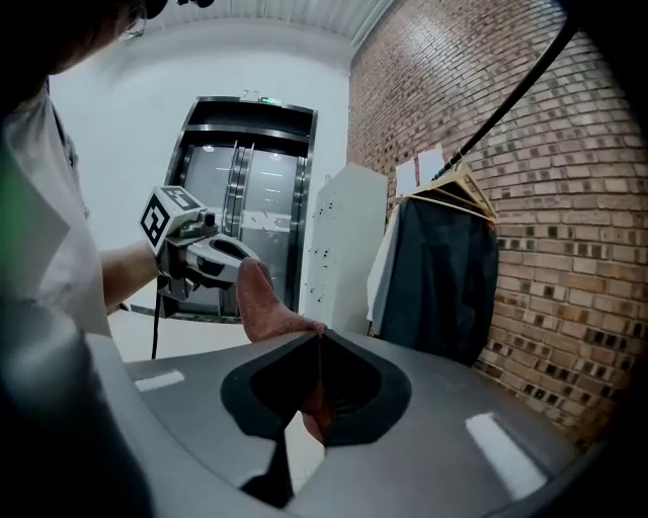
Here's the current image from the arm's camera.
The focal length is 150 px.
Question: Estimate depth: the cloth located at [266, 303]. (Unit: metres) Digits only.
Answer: 0.13

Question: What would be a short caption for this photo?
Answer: Gripper holding a reddish cloth indoors

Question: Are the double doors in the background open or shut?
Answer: The double doors are shut.

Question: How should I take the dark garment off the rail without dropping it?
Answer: Lift it by its wooden hanger, raising the hook clear of the rail and keeping the hanger level so the garment doesn't slip off.

